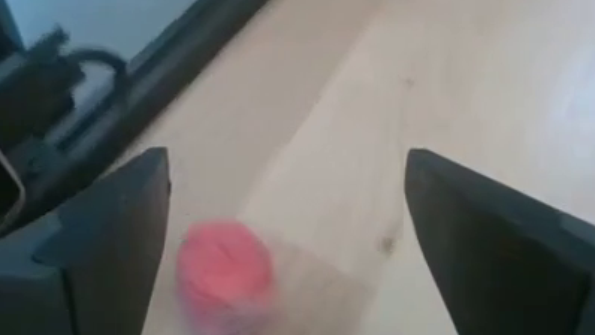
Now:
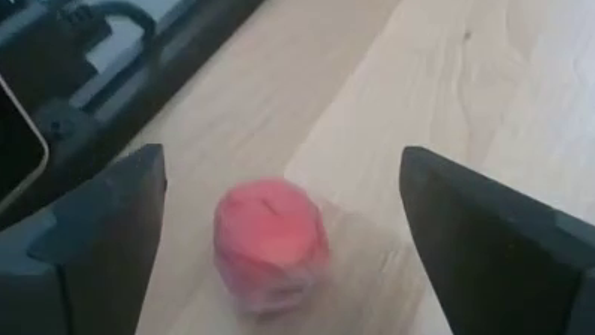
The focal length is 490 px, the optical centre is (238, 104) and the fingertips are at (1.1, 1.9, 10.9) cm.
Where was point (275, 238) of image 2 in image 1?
[228, 276]
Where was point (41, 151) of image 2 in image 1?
[17, 194]
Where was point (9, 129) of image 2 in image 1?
out of view
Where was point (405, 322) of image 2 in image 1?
out of view
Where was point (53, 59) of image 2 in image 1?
[30, 102]
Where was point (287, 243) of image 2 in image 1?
[239, 280]
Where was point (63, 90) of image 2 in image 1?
[39, 129]
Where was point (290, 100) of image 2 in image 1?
[249, 142]
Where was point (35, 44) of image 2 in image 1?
[14, 91]
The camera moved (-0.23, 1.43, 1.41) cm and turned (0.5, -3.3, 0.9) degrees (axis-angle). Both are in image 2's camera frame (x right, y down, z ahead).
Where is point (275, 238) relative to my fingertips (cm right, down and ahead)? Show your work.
Same point in image 1: (228, 276)
Lens distortion: small
Corrected for the turn = (228, 276) rotated by (-0.5, 3.3, -0.9) degrees = (259, 281)
Disparity in y = 281 − 238 = 43 px
Pixels from centre = 281 − 104 = 177 px
Depth = (focal length × move down − pixels from centre × move ahead) / disparity = (490 × 1.43 − 177 × 1.41) / 43 = (700.7 − 249.57) / 43 = 451.13 / 43 = 10.5 cm
Right of the camera = (x − centre x) × depth / focal length = (275 − 238) × 10.5 / 490 = 0.8 cm
Down from the camera = (y − centre y) × depth / focal length = (238 − 104) × 10.5 / 490 = 2.9 cm
Offset = (right, down, depth) − fingertips = (0.8, 2.9, 10.5) − (1.1, 1.9, 10.9) = (-0.3, 1.0, -0.4) cm
Is that point where the fingertips would close? yes
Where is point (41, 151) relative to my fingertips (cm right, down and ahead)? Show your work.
Same point in image 1: (17, 194)
Lens distortion: small
Corrected for the turn = (17, 194) rotated by (-0.5, 3.3, -0.9) degrees = (51, 199)
Disparity in y = 199 − 151 = 48 px
Pixels from centre = 199 − 104 = 95 px
Depth = (focal length × move down − pixels from centre × move ahead) / disparity = (490 × 1.43 − 95 × 1.41) / 48 = (700.7 − 133.95) / 48 = 566.75 / 48 = 11.8 cm
Right of the camera = (x − centre x) × depth / focal length = (41 − 238) × 11.8 / 490 = -4.7 cm
Down from the camera = (y − centre y) × depth / focal length = (151 − 104) × 11.8 / 490 = 1.1 cm
Offset = (right, down, depth) − fingertips = (-4.7, 1.1, 11.8) − (1.1, 1.9, 10.9) = (-5.8, -0.8, 0.9) cm
Is that point where the fingertips would close? no
